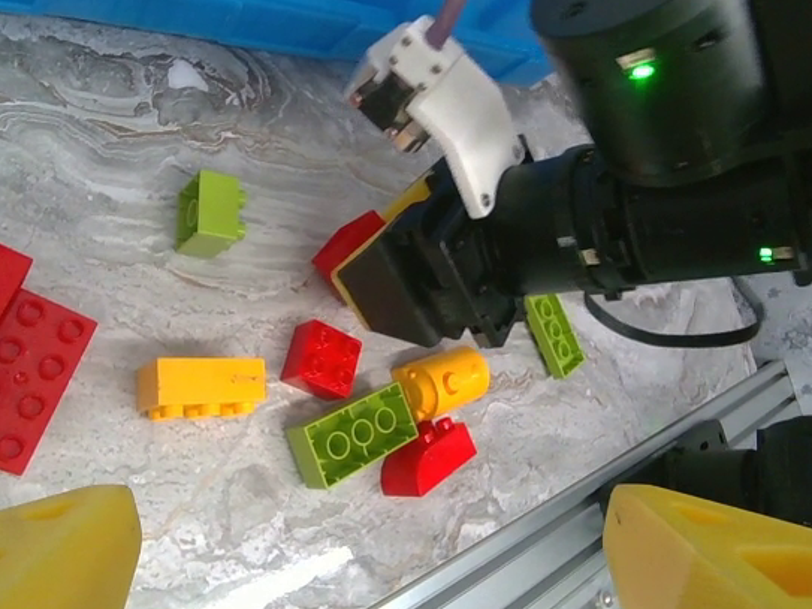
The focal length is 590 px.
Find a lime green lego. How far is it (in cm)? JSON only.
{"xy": [334, 446], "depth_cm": 29.3}
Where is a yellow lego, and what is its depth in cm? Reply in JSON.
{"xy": [174, 386], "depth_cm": 23.7}
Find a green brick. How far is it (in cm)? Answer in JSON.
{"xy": [551, 326], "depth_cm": 41.8}
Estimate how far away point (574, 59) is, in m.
0.154
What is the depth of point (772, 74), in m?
0.153
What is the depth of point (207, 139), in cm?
30.8
